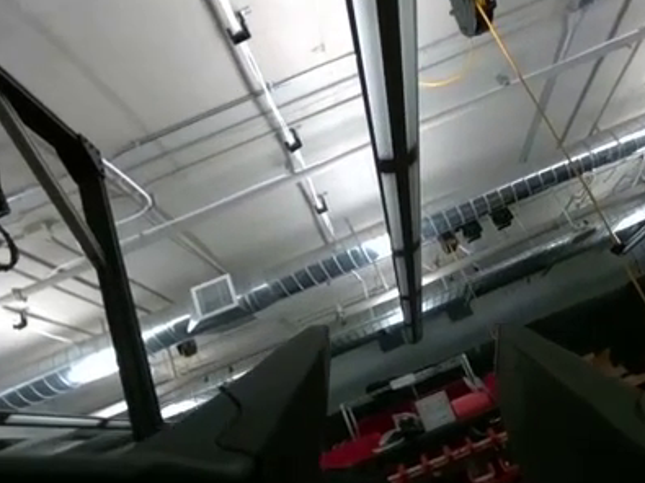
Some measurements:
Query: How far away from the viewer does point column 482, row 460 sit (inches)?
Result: About 85.3 in.
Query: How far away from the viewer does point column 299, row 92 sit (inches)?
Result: About 119.6 in.
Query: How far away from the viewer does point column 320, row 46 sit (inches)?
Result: About 109.9 in.
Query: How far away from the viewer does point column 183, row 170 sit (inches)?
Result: About 130.2 in.
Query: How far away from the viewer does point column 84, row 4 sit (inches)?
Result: About 86.2 in.
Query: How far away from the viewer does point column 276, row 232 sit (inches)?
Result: About 171.3 in.
